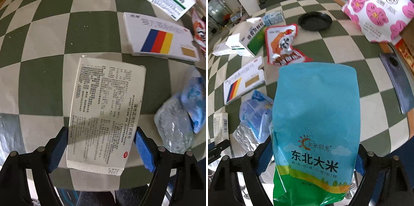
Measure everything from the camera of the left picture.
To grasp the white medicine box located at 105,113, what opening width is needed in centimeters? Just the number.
7.4

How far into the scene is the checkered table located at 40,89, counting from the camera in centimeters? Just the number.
14.7

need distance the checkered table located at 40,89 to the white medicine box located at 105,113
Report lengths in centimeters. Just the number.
11.3

